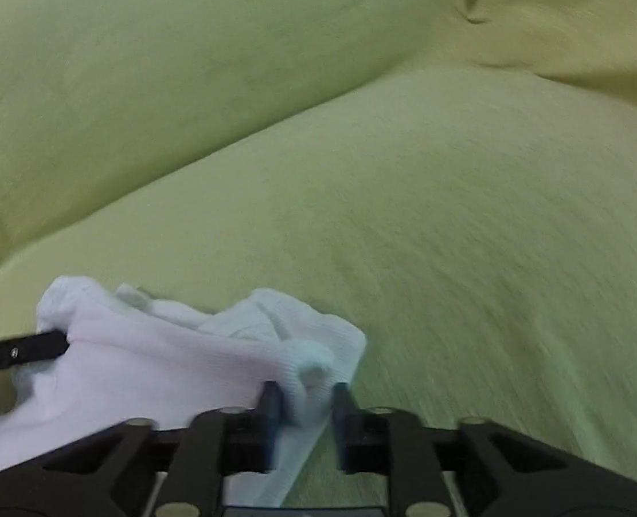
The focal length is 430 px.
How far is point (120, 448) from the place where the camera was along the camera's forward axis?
0.243ft

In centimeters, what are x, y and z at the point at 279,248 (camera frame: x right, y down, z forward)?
(-2.9, -0.8, 32.4)

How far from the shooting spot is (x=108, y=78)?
44.9 centimetres

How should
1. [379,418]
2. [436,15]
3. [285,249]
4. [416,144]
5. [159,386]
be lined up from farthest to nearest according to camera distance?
[436,15], [416,144], [285,249], [159,386], [379,418]

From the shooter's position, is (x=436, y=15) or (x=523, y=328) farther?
(x=436, y=15)

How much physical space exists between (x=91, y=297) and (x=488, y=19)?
571 millimetres

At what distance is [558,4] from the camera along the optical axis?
35.5 centimetres

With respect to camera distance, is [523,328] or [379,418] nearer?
[379,418]

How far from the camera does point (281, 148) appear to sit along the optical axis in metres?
0.495

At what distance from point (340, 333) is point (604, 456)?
0.137 m

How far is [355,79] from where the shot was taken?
535 mm

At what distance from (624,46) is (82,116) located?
23.77 inches

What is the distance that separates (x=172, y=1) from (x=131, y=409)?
46.3cm

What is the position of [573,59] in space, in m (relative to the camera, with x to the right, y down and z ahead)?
(0.271, -0.222, 0.366)

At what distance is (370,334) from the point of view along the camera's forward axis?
225mm

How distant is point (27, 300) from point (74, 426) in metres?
0.334

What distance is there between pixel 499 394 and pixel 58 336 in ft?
0.863

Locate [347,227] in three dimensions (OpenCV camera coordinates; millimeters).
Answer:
(21, -23, 314)

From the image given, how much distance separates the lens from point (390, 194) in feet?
1.089

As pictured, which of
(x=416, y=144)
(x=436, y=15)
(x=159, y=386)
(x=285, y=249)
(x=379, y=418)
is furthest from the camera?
(x=436, y=15)

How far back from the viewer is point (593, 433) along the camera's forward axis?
142 mm

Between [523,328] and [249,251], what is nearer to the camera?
[523,328]

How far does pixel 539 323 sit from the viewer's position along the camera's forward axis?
19.3cm
